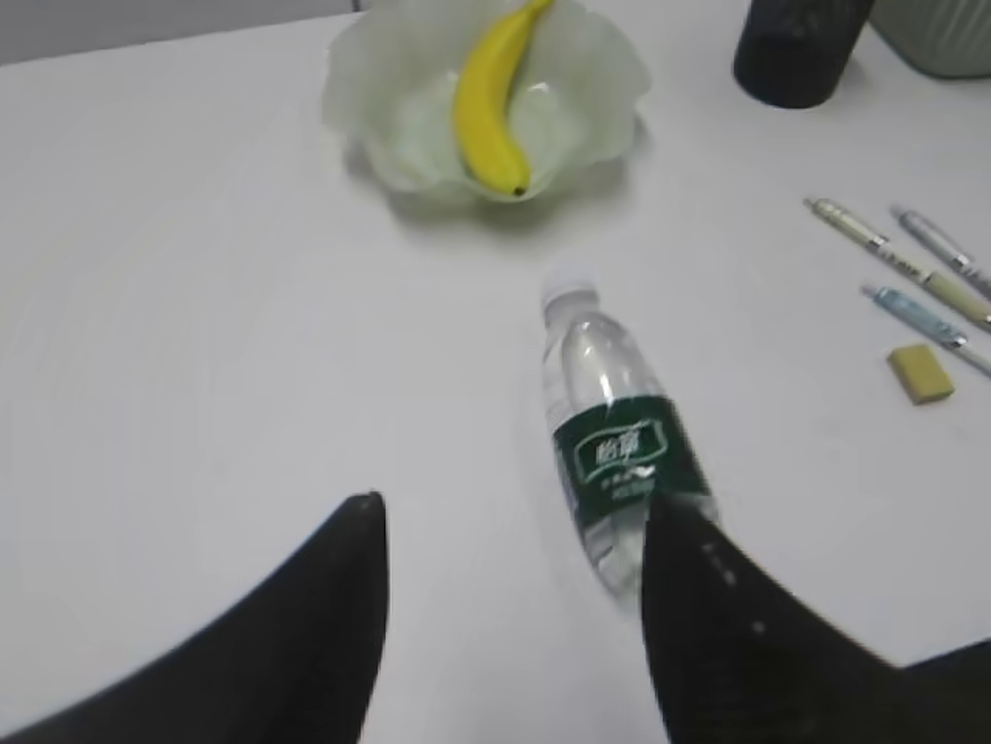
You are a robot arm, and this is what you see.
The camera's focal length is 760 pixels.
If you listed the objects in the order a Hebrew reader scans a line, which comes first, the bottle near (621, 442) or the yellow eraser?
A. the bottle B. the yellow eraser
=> B.
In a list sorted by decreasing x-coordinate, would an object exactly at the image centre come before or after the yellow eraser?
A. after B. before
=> A.
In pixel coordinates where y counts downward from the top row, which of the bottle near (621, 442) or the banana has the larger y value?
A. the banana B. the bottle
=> B.
